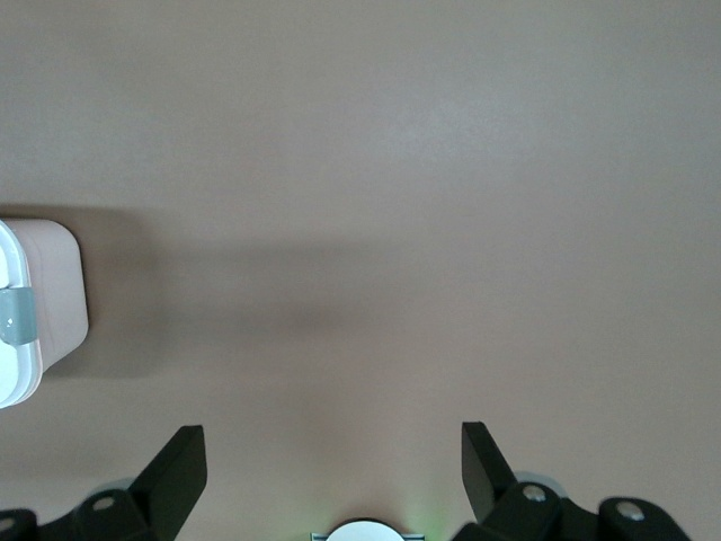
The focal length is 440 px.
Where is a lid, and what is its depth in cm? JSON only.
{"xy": [20, 371], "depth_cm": 50.1}
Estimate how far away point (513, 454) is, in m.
0.68
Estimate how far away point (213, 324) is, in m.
0.65
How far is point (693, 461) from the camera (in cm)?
66.6
